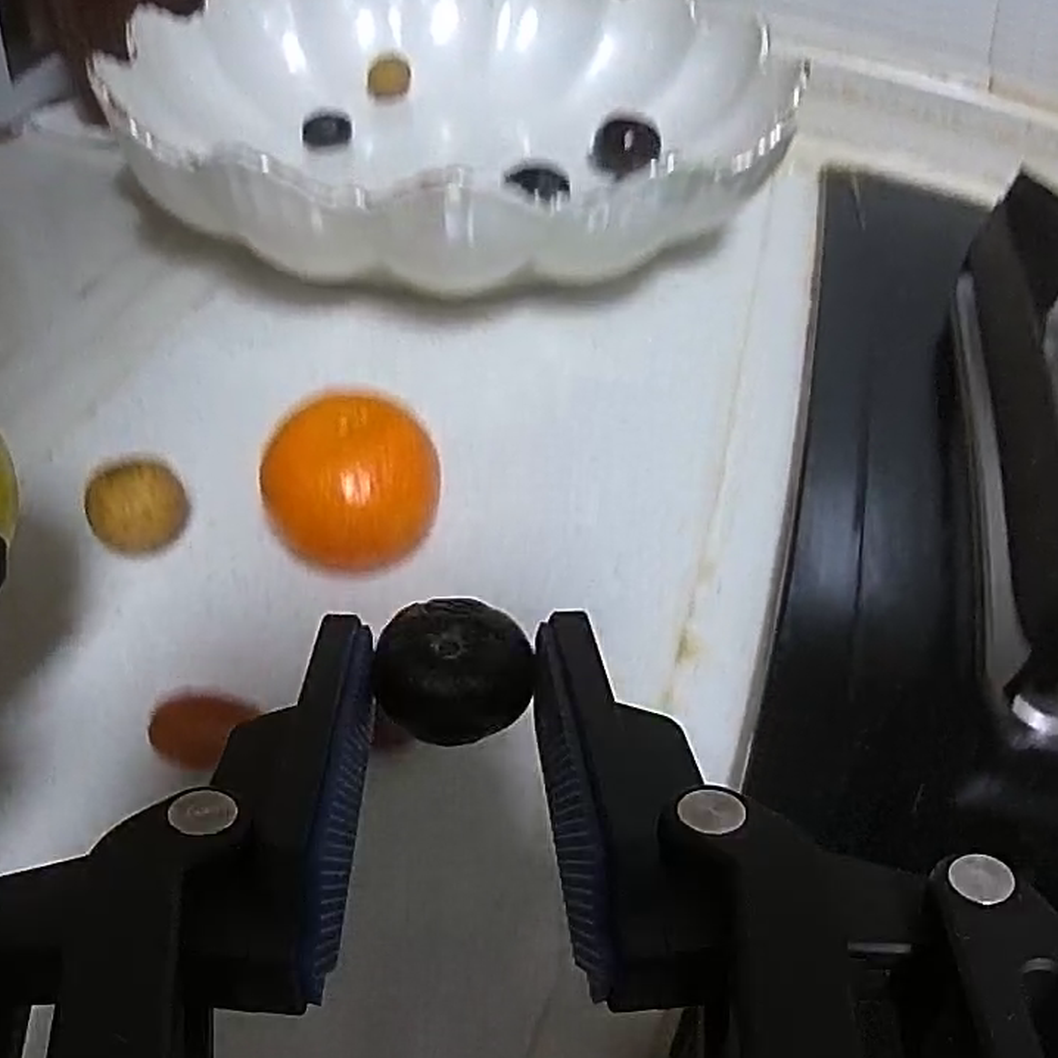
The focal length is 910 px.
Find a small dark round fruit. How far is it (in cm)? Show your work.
Location: (451, 660)
Endpoints: (454, 600), (454, 744)
Apparent span = 744 − 600 = 144 px
Physical span ≈ 2.0 cm
Depth = focal length × physical span / apparent span = 910 × 2.0 / 144 = 12.6 cm
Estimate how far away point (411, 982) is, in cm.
14.8
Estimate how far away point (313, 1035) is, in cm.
13.9
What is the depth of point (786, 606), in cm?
21.4
